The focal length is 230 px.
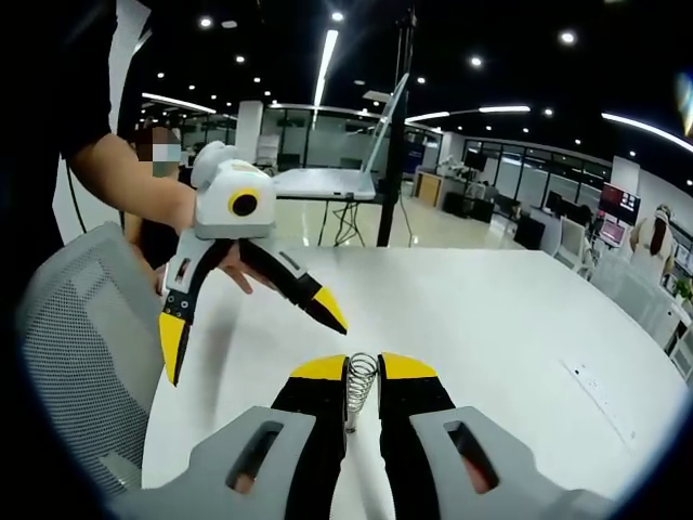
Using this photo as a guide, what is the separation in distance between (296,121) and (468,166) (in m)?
4.37

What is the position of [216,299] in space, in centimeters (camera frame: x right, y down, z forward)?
(-22.2, 6.9, 31.4)

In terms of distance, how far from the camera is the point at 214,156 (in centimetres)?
15.5

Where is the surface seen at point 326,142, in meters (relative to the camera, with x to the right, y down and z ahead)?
(-0.744, -2.921, 5.359)

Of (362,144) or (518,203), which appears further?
(362,144)

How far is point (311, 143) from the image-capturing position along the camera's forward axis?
17.570 ft

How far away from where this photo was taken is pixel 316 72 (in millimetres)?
3655

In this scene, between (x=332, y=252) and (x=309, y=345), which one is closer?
(x=309, y=345)

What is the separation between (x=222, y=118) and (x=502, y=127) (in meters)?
7.47

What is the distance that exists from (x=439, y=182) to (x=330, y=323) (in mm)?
5375

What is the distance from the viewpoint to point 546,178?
3816 mm

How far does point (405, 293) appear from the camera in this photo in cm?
40.5

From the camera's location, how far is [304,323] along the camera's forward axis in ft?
1.00

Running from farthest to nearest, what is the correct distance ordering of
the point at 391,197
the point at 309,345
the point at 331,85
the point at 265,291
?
the point at 331,85 > the point at 391,197 > the point at 265,291 > the point at 309,345

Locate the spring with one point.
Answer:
[360, 380]

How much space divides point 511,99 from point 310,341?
539.1 centimetres

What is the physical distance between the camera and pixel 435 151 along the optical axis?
547.9 centimetres

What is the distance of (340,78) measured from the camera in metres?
3.96
